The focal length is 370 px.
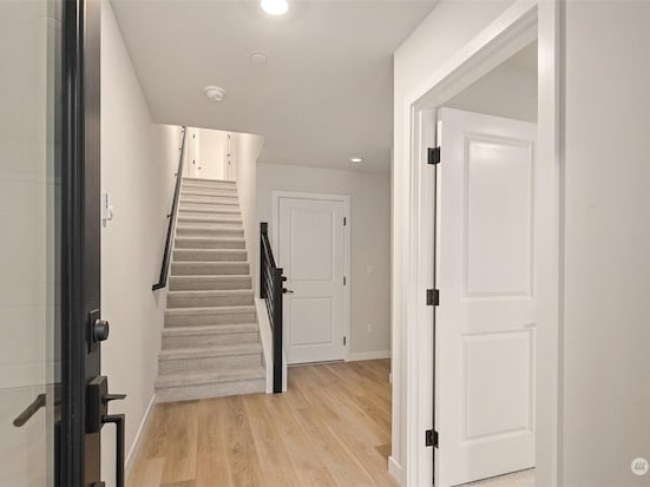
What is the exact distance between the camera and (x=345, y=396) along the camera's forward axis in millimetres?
3440

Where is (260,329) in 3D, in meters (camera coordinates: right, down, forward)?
(-0.69, 0.93, 4.02)

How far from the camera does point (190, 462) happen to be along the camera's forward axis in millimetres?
2325

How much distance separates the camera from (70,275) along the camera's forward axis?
2.28 feet

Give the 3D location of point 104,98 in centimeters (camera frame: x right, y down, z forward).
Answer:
(-95, -63, 164)

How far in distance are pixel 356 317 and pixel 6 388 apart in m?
4.42

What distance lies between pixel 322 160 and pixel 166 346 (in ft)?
8.54

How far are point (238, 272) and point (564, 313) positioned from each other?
439 centimetres

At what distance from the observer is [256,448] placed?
2.48m

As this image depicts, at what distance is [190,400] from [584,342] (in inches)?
130

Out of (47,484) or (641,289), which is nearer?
(47,484)

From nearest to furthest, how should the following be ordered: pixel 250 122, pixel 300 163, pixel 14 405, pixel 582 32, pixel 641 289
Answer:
pixel 14 405
pixel 641 289
pixel 582 32
pixel 250 122
pixel 300 163

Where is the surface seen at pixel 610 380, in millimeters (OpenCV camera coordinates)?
(720, 345, 903)

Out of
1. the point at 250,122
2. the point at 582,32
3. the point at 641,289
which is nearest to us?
the point at 641,289

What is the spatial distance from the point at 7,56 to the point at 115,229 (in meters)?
1.38

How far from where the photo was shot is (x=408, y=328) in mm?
1920

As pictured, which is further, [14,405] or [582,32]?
[582,32]

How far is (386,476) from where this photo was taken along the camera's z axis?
83.0 inches

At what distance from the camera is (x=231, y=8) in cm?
168

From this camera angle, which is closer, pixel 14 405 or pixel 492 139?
pixel 14 405

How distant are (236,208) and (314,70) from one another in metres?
4.50

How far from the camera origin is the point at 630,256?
859 mm

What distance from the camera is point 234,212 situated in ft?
20.7
